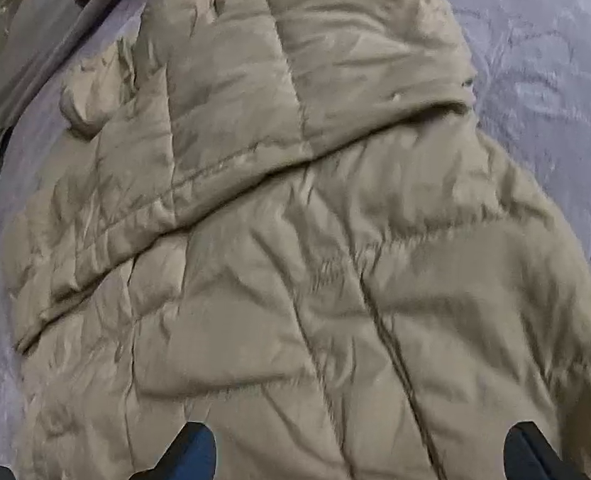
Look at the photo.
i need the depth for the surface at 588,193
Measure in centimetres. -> Approx. 16.3 centimetres.
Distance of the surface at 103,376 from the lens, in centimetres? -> Approx. 27.8 centimetres.
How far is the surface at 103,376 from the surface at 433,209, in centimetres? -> Approx. 24.4 centimetres.
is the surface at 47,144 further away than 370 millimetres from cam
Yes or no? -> Yes.
